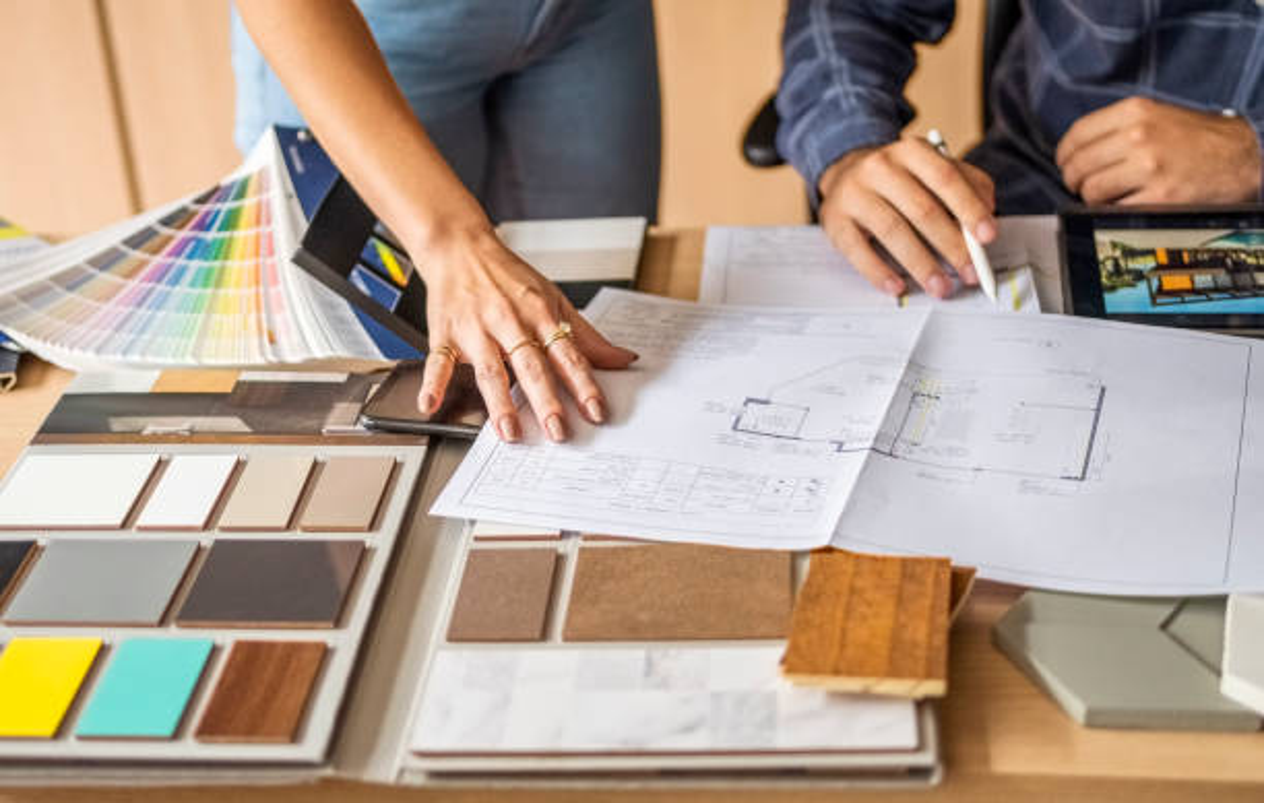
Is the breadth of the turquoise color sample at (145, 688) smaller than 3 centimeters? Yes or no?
no
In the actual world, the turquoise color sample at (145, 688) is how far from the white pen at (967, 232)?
roughly 72.4 centimeters
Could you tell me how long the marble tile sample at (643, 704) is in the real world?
roughly 27.3 centimeters
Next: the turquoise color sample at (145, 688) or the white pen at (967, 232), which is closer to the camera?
the turquoise color sample
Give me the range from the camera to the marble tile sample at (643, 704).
roughly 93.7 centimeters
